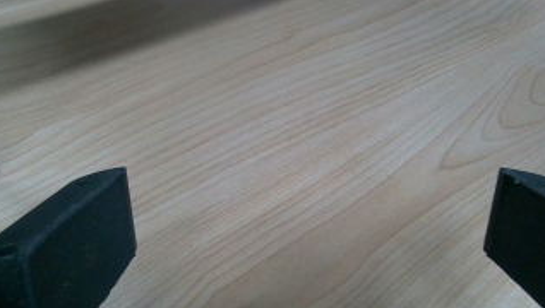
I'd like the distance from the camera to the spot at (290, 129). 244 millimetres
Estimate how far the spot at (386, 94) lies from the spot at (410, 177) in the physical scene. 78 millimetres
Tell me how far into the scene the spot at (96, 98) sits, measured from the camera. 258 millimetres
whats closer to the camera the spot at (540, 2) or the spot at (386, 94) the spot at (386, 94)
Which is the closer of the two, the spot at (542, 122) or the spot at (410, 177)? the spot at (410, 177)
Compute the depth of the spot at (480, 148) in camera coordinates. 237 millimetres
